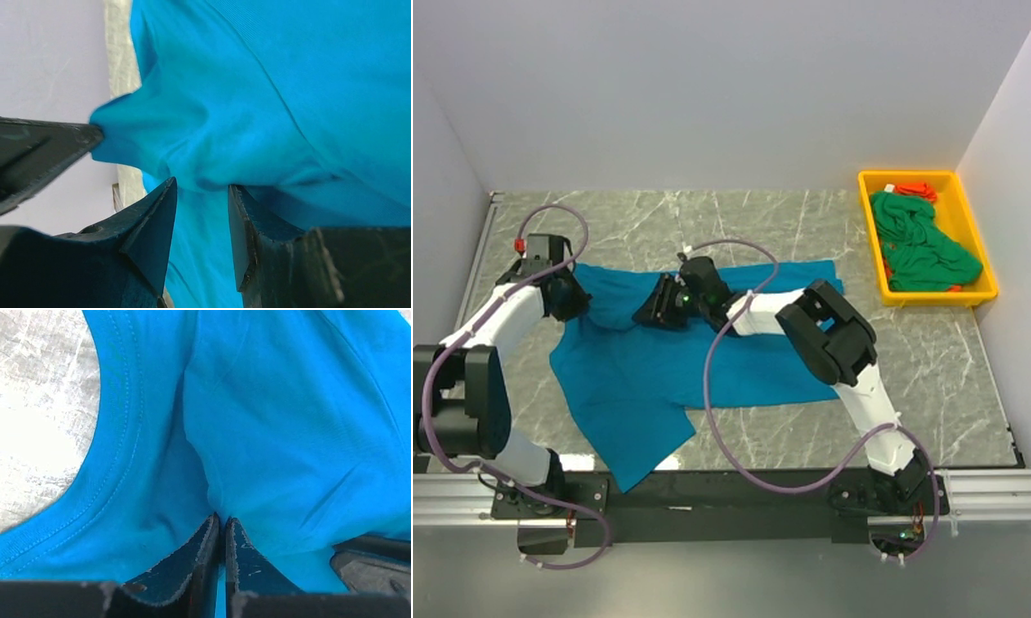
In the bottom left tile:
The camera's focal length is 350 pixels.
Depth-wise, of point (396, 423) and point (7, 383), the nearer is point (7, 383).
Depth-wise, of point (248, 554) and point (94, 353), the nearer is point (248, 554).
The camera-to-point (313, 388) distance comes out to 7.6 inches.
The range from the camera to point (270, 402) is 7.7 inches.
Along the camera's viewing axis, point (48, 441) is 7.3 inches out.
